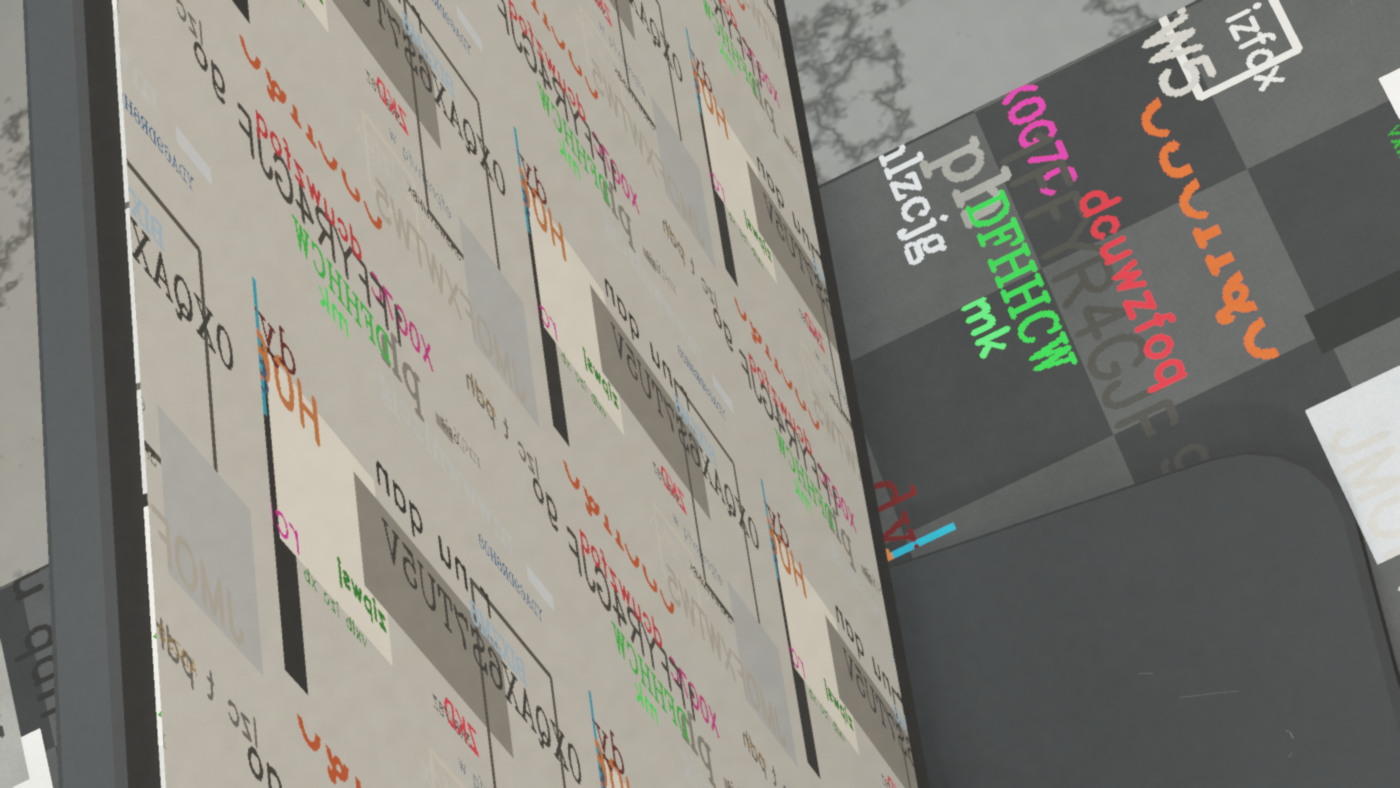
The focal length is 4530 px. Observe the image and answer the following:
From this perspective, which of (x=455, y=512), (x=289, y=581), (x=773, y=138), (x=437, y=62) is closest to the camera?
(x=289, y=581)

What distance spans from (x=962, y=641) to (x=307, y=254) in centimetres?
37.1

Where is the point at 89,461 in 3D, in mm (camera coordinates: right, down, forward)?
(-67, 7, 497)

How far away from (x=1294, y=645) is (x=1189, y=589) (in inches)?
1.08

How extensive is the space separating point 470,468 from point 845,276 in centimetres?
39.5

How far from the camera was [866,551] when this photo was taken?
856 mm

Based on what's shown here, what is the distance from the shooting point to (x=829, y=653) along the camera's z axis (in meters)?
0.798

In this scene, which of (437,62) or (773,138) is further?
(773,138)

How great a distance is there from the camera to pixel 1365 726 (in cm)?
89.0

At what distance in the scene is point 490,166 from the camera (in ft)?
2.261

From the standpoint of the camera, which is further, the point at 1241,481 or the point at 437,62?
the point at 1241,481

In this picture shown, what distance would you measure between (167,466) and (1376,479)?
46.4cm

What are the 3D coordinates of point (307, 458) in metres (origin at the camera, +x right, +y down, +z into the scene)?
(-0.049, 0.008, 0.561)

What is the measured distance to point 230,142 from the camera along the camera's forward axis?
57.3cm

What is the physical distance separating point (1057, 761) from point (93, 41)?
41.8cm

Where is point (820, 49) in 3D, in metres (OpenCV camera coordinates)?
(0.061, -0.176, 2.307)

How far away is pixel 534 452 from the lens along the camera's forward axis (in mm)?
660

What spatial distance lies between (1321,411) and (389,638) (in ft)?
1.362

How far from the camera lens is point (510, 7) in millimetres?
734

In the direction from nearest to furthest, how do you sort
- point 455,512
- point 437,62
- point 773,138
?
point 455,512, point 437,62, point 773,138

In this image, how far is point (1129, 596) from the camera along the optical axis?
36.51 inches

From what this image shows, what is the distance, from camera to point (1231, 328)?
0.966 metres

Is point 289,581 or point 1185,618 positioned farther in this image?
point 1185,618
